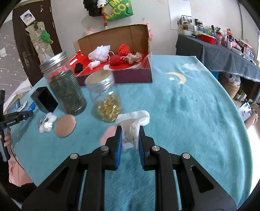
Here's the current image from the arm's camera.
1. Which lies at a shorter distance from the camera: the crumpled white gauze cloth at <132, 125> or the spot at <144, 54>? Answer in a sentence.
Measured from the camera, the closer of the crumpled white gauze cloth at <132, 125> and the spot at <144, 54> is the crumpled white gauze cloth at <132, 125>.
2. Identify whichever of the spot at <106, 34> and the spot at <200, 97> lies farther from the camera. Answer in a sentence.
Of the spot at <106, 34> and the spot at <200, 97>, the camera is farther from the spot at <106, 34>.
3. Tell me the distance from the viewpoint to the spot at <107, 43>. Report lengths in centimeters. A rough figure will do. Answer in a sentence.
The z-distance from the camera to the spot at <107, 43> is 40 cm.
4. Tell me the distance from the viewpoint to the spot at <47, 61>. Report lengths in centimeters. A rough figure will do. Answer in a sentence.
The distance from the camera to the spot at <47, 61> is 11 cm.
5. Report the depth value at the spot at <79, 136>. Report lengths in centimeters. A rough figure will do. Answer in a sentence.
Seen from the camera, the spot at <79, 136> lies at a depth of 15 cm.
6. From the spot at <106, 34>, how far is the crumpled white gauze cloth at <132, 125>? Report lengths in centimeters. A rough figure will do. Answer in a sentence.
The distance separating the spot at <106, 34> and the crumpled white gauze cloth at <132, 125> is roughly 44 cm.
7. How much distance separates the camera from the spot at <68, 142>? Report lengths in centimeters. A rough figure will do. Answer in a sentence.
Relative to the camera, the spot at <68, 142> sits at a depth of 14 cm.
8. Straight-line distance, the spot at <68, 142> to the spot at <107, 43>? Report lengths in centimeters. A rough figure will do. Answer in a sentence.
As the crow flies, the spot at <68, 142> to the spot at <107, 43> is 44 cm.
